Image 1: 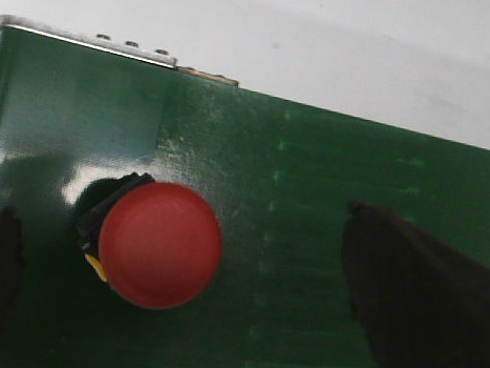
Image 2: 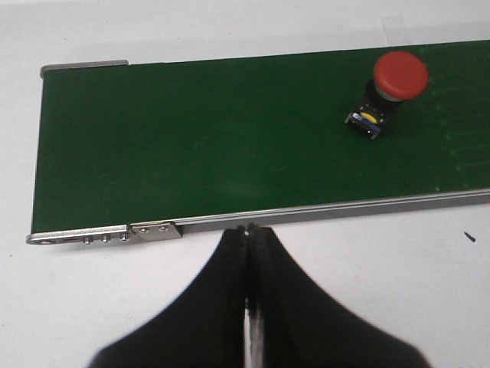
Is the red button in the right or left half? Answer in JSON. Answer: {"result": "right"}
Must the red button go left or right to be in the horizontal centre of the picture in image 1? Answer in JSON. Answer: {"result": "right"}
